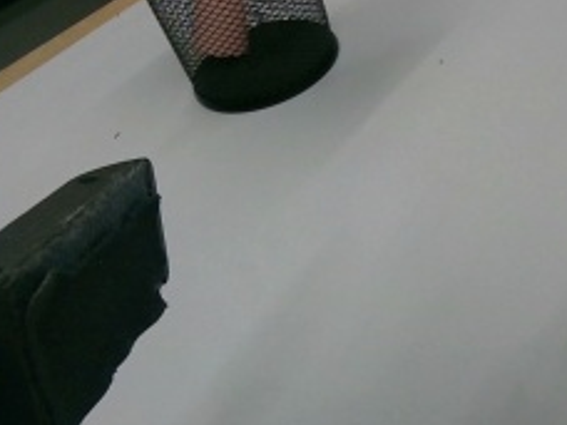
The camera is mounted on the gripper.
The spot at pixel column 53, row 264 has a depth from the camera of 7.4 cm.
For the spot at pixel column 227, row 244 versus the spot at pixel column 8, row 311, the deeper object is the spot at pixel column 227, row 244.
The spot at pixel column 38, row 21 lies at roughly 170.6 cm from the camera.
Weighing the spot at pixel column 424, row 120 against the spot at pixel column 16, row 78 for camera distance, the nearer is the spot at pixel column 424, row 120.
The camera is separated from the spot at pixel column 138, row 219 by 9.3 cm.
